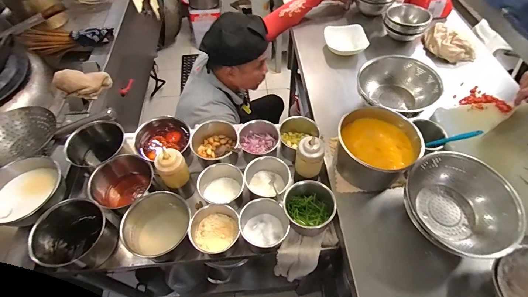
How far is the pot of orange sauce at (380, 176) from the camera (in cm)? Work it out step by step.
Edges: (336, 151), (424, 151)
Actual size ≈ 22.9 cm
Size in pixels = 424 − 336 = 88 px
Focal length ≈ 280 px
Distance from the camera = focal length × actual size ÷ size in pixels = 280 × 22.9 ÷ 88 = 72.9 cm
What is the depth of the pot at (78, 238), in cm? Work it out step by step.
Edges: (29, 234), (118, 234)
Actual size ≈ 21.6 cm
Size in pixels = 118 − 29 = 89 px
Distance from the camera = focal length × actual size ÷ size in pixels = 280 × 21.6 ÷ 89 = 68.0 cm
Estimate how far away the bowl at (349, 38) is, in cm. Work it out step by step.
Edges: (324, 40), (368, 40)
Actual size ≈ 16.6 cm
Size in pixels = 368 − 324 = 44 px
Distance from the camera = focal length × actual size ÷ size in pixels = 280 × 16.6 ÷ 44 = 105.6 cm
